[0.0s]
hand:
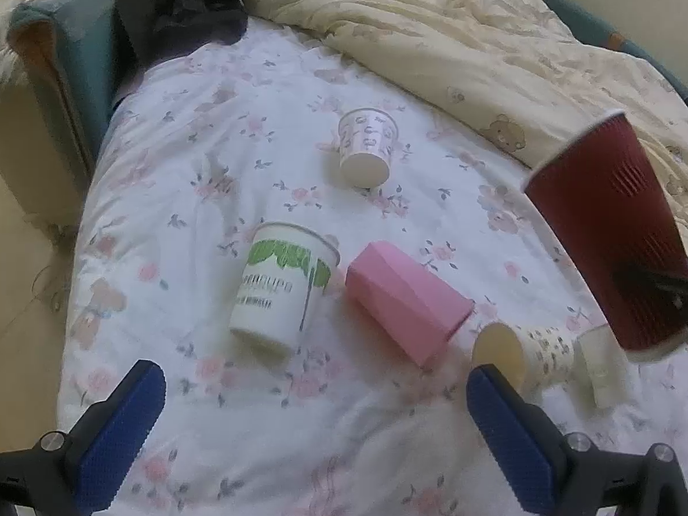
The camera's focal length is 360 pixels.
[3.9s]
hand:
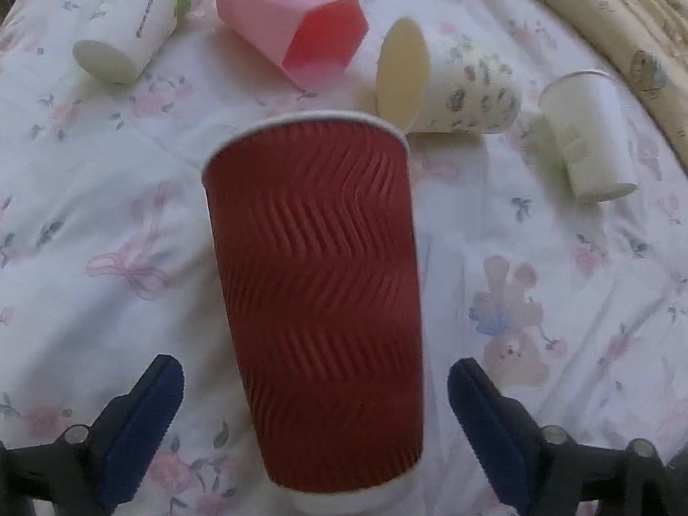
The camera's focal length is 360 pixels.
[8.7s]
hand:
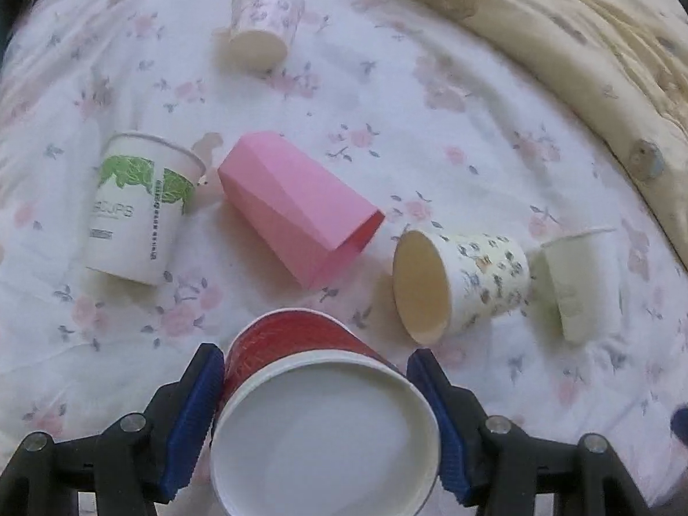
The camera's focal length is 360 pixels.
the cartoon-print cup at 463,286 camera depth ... 17.6 centimeters
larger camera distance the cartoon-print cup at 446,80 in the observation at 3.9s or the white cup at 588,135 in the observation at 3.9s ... the white cup
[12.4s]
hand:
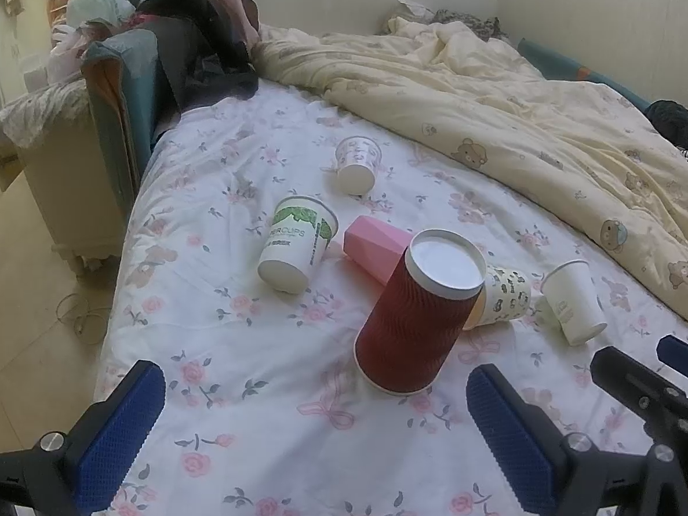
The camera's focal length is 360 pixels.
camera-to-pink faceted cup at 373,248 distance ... 36.0 centimeters
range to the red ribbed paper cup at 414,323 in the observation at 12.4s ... 23.8 centimeters
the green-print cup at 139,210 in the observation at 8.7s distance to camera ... 18.0 centimeters
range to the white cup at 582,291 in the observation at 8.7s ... 20.6 centimeters
